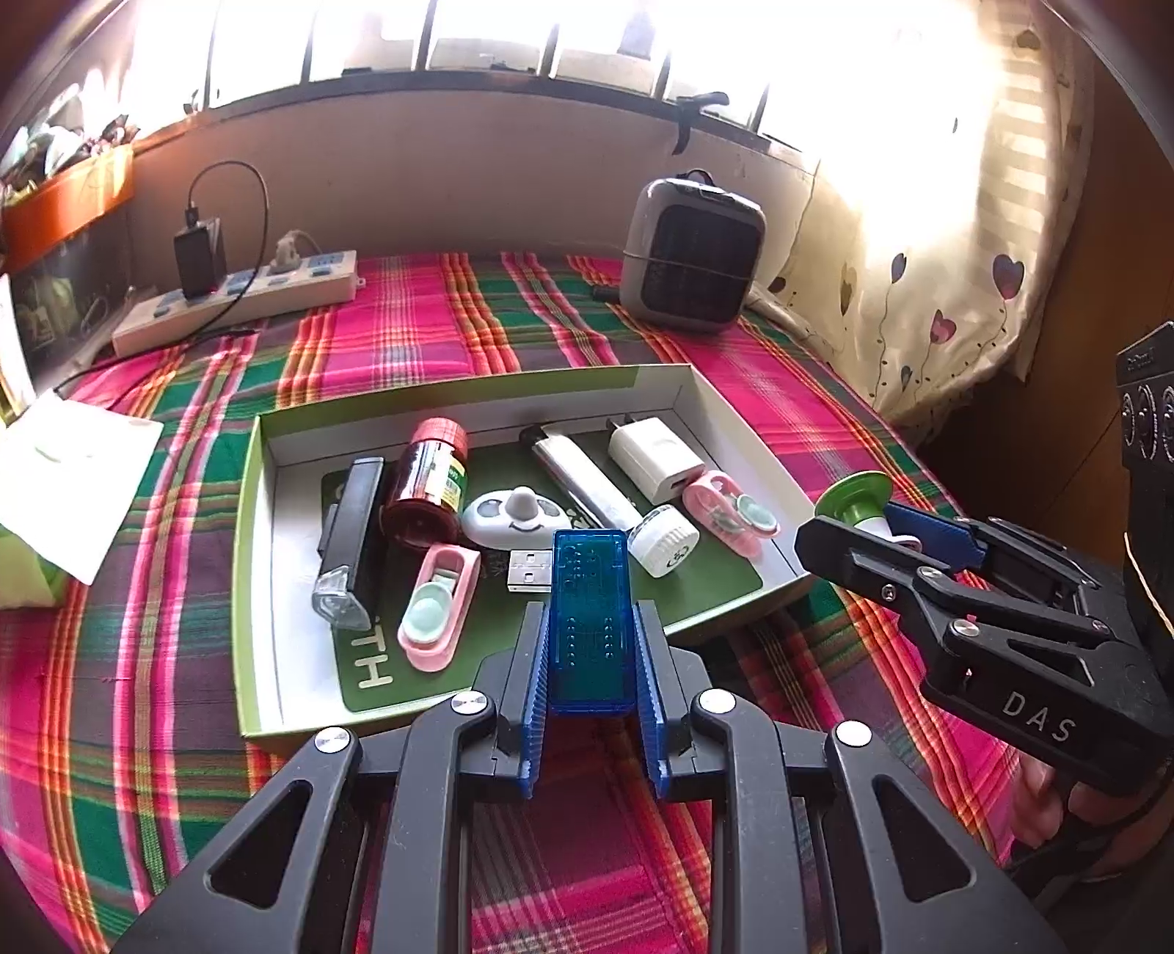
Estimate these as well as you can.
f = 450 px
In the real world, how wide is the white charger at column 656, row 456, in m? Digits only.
0.042

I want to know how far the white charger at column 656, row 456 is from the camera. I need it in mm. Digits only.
217

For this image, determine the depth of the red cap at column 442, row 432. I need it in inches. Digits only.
7.4

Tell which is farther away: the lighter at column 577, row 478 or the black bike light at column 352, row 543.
lighter

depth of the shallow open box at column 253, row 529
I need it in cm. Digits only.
14.2

